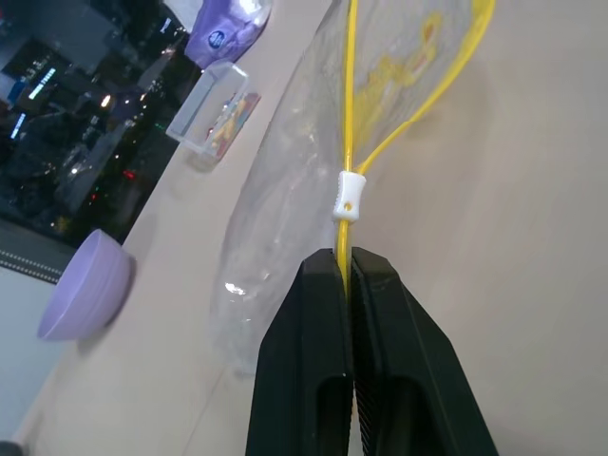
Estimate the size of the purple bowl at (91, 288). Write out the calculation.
Real size ~ 11.2 cm
Opposite edges: (64, 339), (117, 243)
Size in the image = sqrt((117 - 64)**2 + (339 - 243)**2) = 110 px
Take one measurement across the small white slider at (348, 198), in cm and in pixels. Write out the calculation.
Real size ~ 1.3 cm
Opposite edges: (345, 220), (353, 172)
Size in the image = sqrt((353 - 345)**2 + (220 - 172)**2) = 49 px
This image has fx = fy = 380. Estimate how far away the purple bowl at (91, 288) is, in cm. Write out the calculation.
Depth = focal length * real size / size in the image = 380 * 11.2 / 110 = 38.7 cm
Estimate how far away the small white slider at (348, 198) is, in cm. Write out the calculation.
Depth = focal length * real size / size in the image = 380 * 1.3 / 49 = 10.1 cm
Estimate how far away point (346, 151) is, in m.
0.11
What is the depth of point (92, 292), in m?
0.40
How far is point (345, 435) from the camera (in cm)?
6.2
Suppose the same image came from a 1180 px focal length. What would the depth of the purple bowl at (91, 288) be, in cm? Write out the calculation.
Depth = focal length * real size / size in the image = 1180 * 11.2 / 110 = 120.1 cm
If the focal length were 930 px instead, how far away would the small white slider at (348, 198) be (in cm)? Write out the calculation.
Depth = focal length * real size / size in the image = 930 * 1.3 / 49 = 24.7 cm
